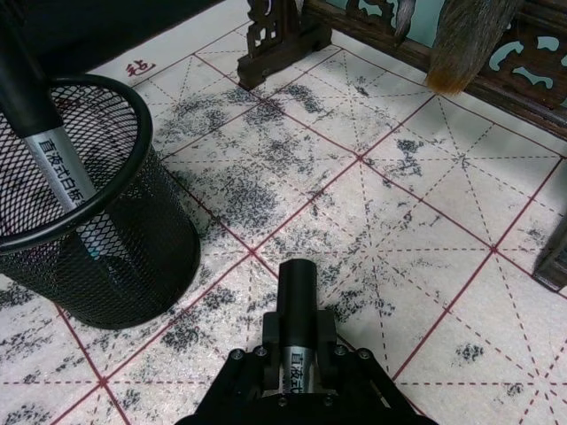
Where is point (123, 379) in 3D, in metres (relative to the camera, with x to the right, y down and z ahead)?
(-0.078, 0.083, 0.172)

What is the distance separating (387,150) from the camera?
0.247 m

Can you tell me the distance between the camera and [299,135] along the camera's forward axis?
0.259 metres

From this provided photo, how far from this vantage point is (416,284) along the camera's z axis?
0.628 feet

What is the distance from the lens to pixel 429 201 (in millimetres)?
221

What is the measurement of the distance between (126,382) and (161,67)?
261mm

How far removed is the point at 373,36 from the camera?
227 millimetres

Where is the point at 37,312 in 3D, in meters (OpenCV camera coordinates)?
(-0.135, 0.056, 0.191)

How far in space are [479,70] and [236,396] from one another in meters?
0.205

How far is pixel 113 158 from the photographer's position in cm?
19.5

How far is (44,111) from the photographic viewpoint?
14.3 cm

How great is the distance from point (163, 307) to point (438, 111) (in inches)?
9.43

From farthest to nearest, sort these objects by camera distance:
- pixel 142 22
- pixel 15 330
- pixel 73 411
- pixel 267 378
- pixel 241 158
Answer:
1. pixel 142 22
2. pixel 241 158
3. pixel 15 330
4. pixel 73 411
5. pixel 267 378

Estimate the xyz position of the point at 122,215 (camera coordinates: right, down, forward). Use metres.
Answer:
(-0.059, 0.001, 0.130)

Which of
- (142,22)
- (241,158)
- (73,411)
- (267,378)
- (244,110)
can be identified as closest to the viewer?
(267,378)

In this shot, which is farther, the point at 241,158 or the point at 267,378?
the point at 241,158

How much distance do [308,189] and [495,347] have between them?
134 millimetres

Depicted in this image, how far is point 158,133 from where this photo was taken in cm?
26.7

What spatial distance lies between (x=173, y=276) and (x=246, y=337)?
49mm

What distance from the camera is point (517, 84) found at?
7.25 inches

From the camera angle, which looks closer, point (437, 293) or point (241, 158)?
point (437, 293)

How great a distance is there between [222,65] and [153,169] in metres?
0.203

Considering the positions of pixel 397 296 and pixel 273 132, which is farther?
pixel 273 132
